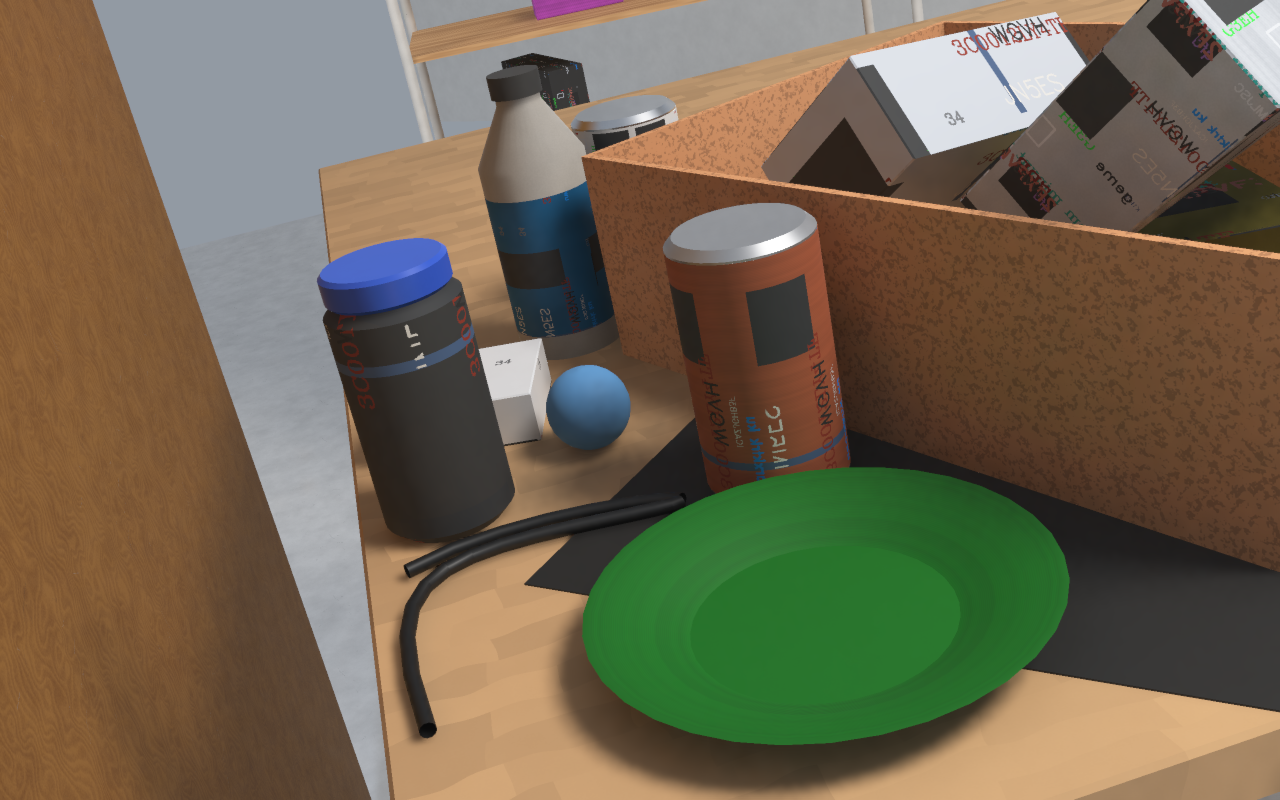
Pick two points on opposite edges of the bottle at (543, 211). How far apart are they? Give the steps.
Actual size ≈ 5.8 cm
Edge pixels: (491, 222), (590, 202)
Size in the image = √((590 - 491)² + (222 - 202)²) = 101 px
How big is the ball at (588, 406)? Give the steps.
Actual size ≈ 4.2 cm
Edge pixels: (588, 365), (588, 449)
Size in the image = 449 - 365 = 84 px
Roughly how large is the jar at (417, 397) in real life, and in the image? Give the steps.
Actual size ≈ 13.9 cm
Edge pixels: (376, 244), (455, 539)
Size in the image = √((455 - 376)² + (539 - 244)²) = 305 px
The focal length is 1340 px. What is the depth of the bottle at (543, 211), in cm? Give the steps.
Depth = focal length × actual size / size in the image = 1340 × 5.8 / 101 = 77.0 cm
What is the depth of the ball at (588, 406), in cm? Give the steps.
Depth = focal length × actual size / size in the image = 1340 × 4.2 / 84 = 67.0 cm
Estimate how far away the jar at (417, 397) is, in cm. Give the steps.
Depth = focal length × actual size / size in the image = 1340 × 13.9 / 305 = 61.1 cm
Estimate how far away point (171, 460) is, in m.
1.08
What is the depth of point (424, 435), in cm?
59.5
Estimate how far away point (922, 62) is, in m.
0.70
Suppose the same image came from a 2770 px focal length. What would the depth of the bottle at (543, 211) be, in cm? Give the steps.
Depth = focal length × actual size / size in the image = 2770 × 5.8 / 101 = 159.1 cm
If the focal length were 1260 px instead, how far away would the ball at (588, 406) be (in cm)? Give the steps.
Depth = focal length × actual size / size in the image = 1260 × 4.2 / 84 = 63.0 cm
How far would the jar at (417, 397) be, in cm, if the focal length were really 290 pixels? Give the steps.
Depth = focal length × actual size / size in the image = 290 × 13.9 / 305 = 13.2 cm
